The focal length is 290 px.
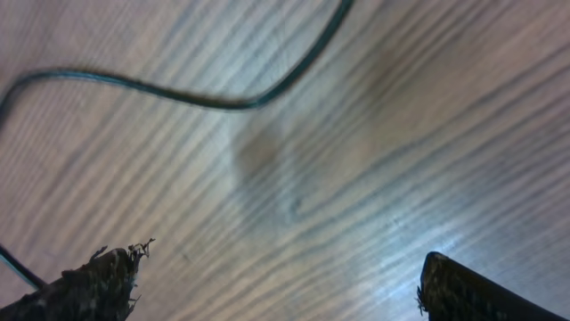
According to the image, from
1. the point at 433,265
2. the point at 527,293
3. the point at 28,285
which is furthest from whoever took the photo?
the point at 28,285

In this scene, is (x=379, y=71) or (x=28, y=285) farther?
(x=28, y=285)

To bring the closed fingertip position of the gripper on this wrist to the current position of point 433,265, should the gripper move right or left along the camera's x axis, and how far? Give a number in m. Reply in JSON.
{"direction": "right", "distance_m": 0.047}

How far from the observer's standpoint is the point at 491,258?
6.13 inches

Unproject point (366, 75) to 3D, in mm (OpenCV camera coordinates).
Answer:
(40, -40, 139)

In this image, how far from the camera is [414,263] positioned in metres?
0.164

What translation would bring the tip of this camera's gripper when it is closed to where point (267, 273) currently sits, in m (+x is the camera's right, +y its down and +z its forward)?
(-0.009, 0.037, 0.086)

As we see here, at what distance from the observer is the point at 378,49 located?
0.443 feet

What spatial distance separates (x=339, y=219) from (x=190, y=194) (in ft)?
0.293

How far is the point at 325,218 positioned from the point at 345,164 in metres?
0.034

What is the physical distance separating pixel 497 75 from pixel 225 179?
145mm

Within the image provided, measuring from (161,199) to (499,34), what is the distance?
19.5 centimetres

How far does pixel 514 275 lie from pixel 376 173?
0.315 ft

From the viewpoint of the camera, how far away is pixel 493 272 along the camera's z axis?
0.158 m

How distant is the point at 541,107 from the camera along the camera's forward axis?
131mm

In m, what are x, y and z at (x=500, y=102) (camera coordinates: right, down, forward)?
(0.101, -0.026, 0.133)

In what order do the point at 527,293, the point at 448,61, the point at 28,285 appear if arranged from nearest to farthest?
the point at 448,61 < the point at 527,293 < the point at 28,285

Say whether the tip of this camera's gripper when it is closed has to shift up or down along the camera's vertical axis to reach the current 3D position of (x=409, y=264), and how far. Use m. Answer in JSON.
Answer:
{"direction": "down", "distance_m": 0.025}

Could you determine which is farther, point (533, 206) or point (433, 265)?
point (533, 206)

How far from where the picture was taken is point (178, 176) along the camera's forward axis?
171mm

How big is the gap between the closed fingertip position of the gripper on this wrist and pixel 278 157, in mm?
73

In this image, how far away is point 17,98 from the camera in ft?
0.567

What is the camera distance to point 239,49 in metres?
0.145

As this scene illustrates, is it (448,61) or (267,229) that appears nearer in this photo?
(448,61)

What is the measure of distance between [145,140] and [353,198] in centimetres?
12.3

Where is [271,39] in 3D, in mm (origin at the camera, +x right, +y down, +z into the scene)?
(-6, -58, 141)

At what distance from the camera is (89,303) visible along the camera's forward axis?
70 millimetres
